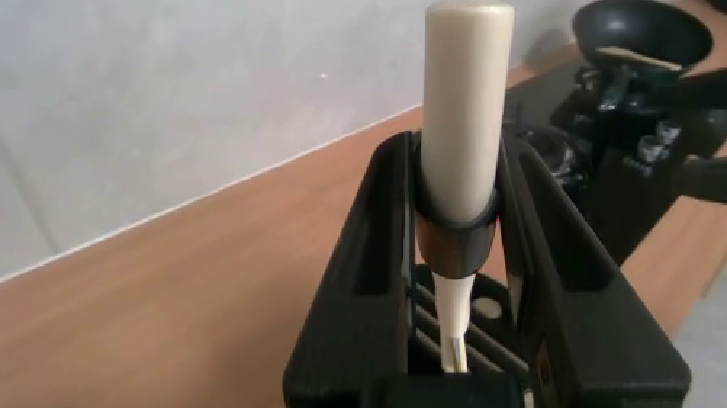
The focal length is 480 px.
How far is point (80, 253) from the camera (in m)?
0.592
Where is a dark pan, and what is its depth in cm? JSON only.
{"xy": [642, 34], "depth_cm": 106.0}
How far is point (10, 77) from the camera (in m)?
0.493
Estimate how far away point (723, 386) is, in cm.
122.9
